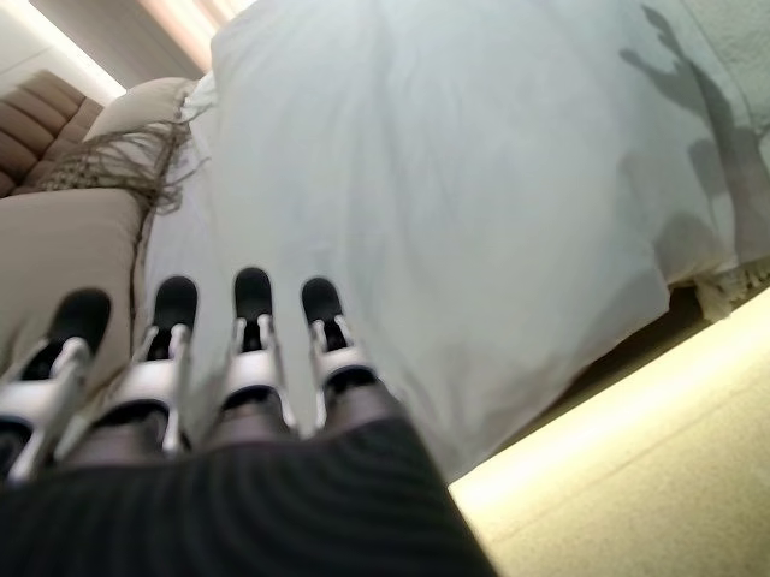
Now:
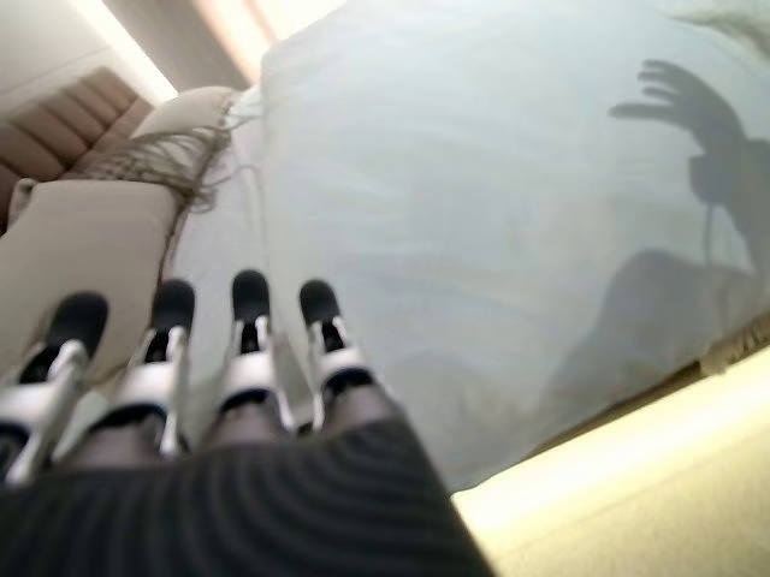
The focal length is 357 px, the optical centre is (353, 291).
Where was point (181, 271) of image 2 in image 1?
[153, 276]
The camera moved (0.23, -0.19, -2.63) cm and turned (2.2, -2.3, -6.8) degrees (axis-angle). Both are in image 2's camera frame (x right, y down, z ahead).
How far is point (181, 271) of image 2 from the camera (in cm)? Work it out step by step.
Same point in image 1: (153, 276)
Lens distortion: small
Corrected for the turn = (153, 276) rotated by (-2.2, 2.3, 6.8) degrees = (174, 268)
Parallax in x = 174 - 181 = -7 px, too small to triangulate
Estimated depth ~ 62.8 cm
